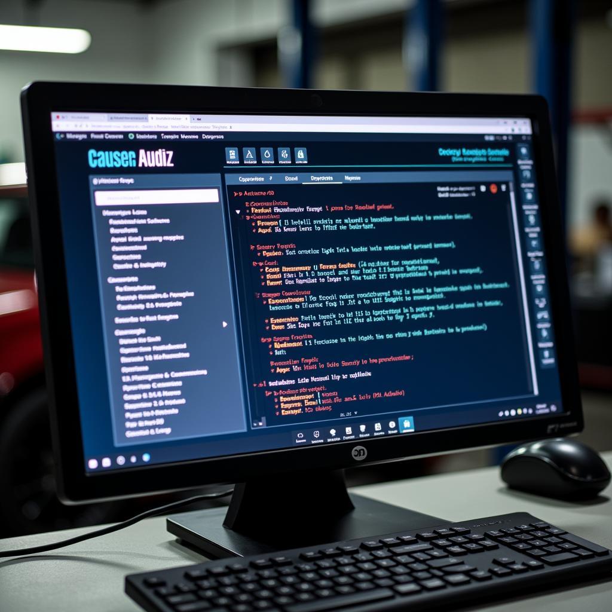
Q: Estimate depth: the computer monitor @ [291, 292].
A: 115.3 cm
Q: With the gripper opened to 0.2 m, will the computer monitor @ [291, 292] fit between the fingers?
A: No
